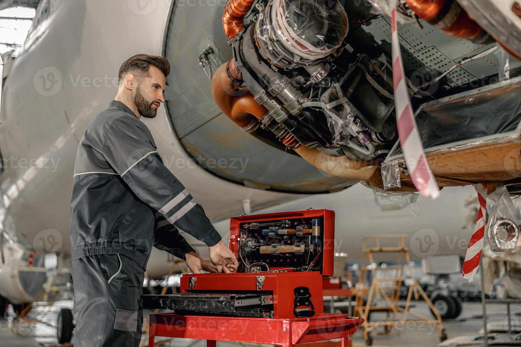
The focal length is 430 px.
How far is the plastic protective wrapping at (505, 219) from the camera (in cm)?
198.7
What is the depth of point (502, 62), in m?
1.717
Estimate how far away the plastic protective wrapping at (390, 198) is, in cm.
241.6
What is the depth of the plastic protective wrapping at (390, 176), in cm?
194.1
